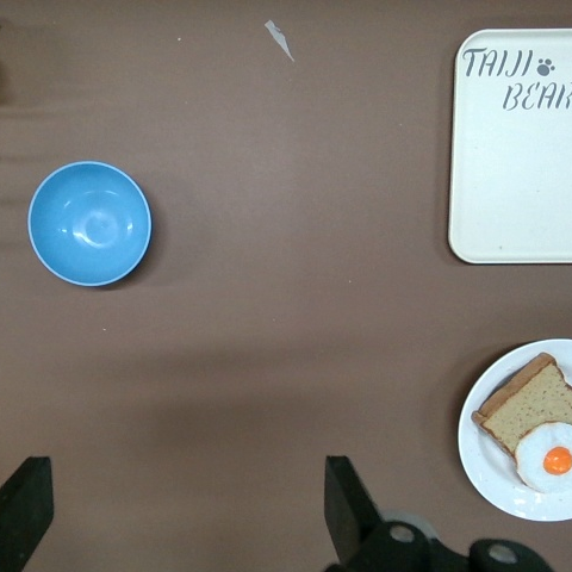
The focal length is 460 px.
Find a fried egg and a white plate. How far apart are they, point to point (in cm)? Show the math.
Fried egg: pixel (553, 453), depth ≈ 52.8 cm
White plate: pixel (523, 166), depth ≈ 54.1 cm
Gap in the image plane ≈ 33.6 cm
Depth gap = 54.1 - 52.8 = 1.3 cm
Total distance = √(gap in the image plane² + depth gap²) = √(33.6² + 1.3²) = 33.6 cm
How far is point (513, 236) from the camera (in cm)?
54.8
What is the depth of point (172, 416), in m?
0.571
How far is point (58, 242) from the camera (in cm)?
52.7
